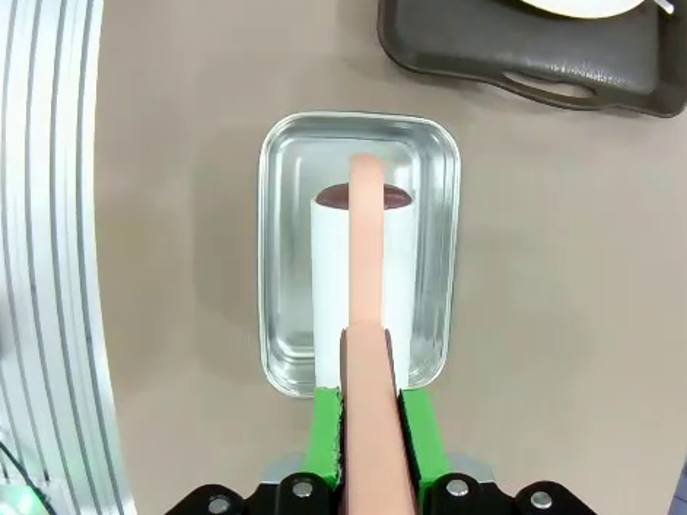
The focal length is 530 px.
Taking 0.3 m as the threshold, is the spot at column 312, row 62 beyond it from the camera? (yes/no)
yes
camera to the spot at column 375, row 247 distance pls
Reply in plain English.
Looks like 0.18 m.
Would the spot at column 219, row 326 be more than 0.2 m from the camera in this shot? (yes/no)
yes
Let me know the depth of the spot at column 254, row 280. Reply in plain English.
I'd estimate 0.38 m.
